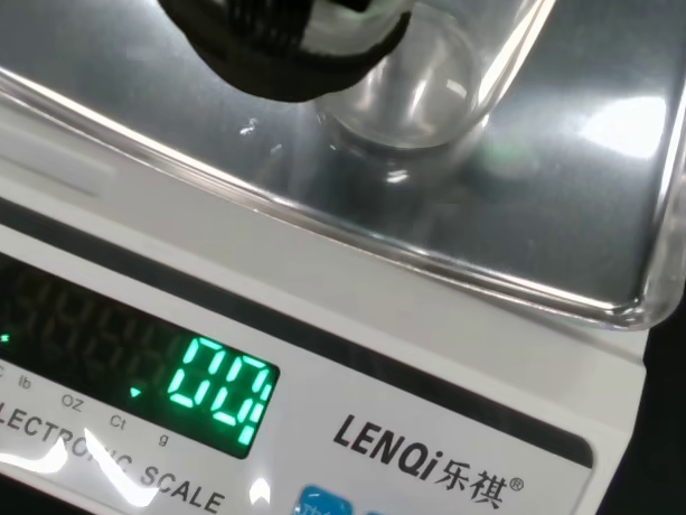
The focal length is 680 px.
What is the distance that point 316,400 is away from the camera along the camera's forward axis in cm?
16.8

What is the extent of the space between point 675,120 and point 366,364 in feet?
0.32

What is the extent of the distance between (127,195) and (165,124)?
0.066 feet

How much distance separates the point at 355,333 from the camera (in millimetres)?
166

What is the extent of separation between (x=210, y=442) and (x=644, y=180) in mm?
124

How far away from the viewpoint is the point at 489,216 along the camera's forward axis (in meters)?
0.17

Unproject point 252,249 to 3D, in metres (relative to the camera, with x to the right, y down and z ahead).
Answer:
(-0.022, -0.002, 0.168)

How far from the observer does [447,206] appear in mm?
169

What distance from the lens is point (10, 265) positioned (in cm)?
17.1

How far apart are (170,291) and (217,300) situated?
1.2 cm

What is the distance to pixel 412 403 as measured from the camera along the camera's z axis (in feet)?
0.54

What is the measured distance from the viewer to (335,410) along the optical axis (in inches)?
6.60

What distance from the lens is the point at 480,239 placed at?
16.7 cm

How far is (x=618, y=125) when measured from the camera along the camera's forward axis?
0.560ft

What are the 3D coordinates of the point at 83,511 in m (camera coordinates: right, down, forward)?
(-0.067, 0.065, 0.178)

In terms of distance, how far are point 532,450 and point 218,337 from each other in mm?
80

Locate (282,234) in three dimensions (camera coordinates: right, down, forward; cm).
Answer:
(-1.5, -0.6, 16.9)

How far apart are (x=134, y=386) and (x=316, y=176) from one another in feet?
0.23
